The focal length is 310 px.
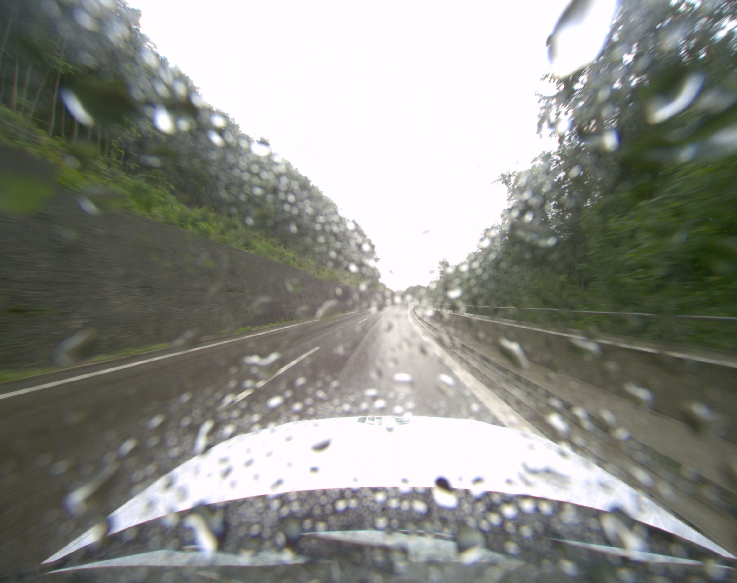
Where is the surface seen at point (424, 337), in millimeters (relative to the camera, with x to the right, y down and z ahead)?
(2355, 1902, 12659)

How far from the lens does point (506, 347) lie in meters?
7.88

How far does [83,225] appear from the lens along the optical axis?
9.85 m

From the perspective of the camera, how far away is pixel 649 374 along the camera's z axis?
139 inches

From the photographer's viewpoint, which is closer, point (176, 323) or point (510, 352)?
point (510, 352)

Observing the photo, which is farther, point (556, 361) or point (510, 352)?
point (510, 352)

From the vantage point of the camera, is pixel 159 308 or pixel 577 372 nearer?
pixel 577 372

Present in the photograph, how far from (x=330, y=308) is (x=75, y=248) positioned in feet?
97.0

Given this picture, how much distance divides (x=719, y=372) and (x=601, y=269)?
37.2ft

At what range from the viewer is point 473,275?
81.0 ft

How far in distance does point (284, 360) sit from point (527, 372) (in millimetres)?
5685

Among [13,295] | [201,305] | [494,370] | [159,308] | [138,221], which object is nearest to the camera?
[494,370]

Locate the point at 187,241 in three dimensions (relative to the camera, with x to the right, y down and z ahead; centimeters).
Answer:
(-865, -235, 1513)

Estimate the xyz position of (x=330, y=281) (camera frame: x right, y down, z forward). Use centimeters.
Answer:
(-570, -154, 4779)

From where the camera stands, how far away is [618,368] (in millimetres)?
4046

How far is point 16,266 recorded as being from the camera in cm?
751

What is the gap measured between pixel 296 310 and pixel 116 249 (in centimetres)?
1651

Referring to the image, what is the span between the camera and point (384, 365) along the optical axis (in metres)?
7.32

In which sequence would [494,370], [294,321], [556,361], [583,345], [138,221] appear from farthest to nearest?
1. [294,321]
2. [138,221]
3. [494,370]
4. [556,361]
5. [583,345]

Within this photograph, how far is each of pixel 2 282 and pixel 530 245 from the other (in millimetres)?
37327

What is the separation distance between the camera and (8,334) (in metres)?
6.94

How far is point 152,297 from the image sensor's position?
11.3m

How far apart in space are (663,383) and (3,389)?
33.5 feet
